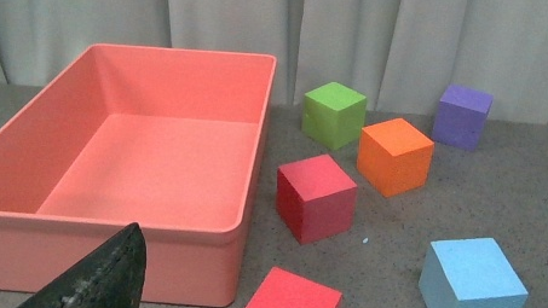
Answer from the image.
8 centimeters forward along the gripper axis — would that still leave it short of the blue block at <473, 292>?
yes
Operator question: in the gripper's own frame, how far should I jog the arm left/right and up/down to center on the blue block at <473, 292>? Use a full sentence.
The sideways and vertical offset from the gripper's axis to the blue block at <473, 292> is 12.7 centimeters to the right and 21.6 centimeters down.
